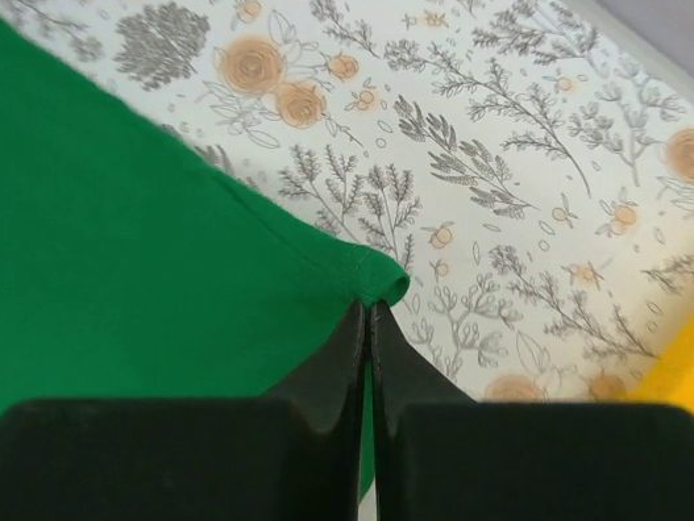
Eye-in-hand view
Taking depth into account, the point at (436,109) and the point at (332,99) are 2.6 inches apart.
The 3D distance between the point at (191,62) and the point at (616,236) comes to 11.2 inches.
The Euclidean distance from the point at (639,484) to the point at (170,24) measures 14.4 inches.
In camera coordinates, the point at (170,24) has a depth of 13.0 inches.
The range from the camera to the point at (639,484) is 1.2 inches.
